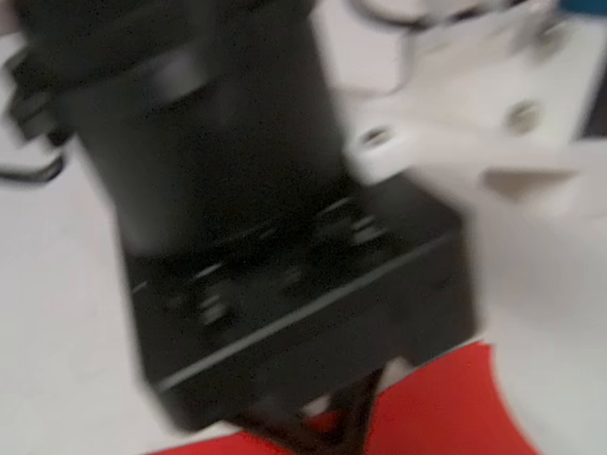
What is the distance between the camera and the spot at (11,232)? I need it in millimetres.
266 mm.

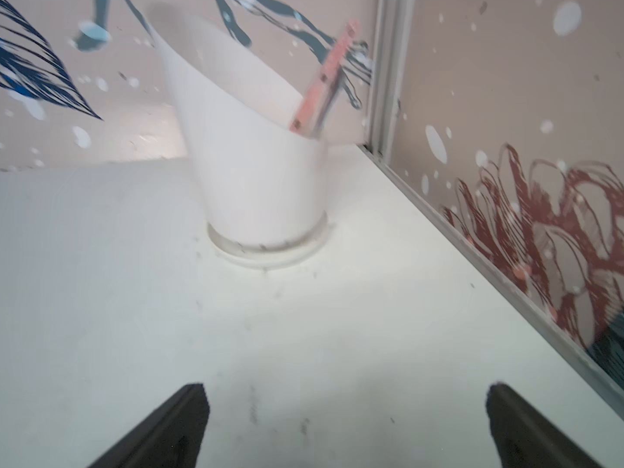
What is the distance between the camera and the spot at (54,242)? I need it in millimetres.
303 mm.

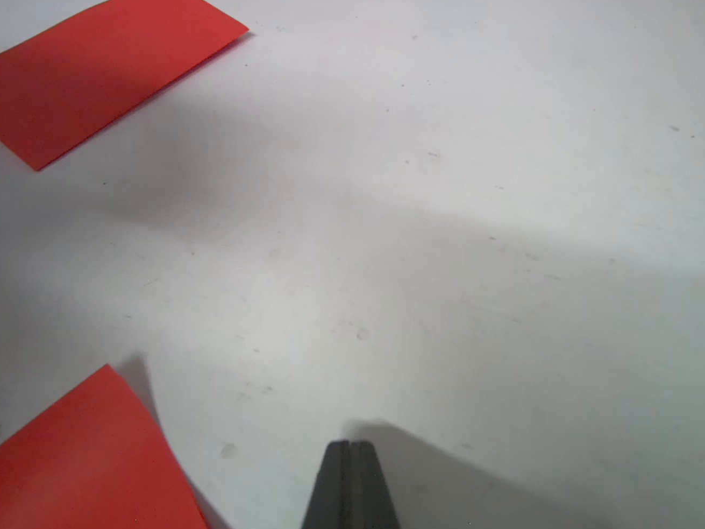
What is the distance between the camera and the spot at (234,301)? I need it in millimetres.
130 mm.

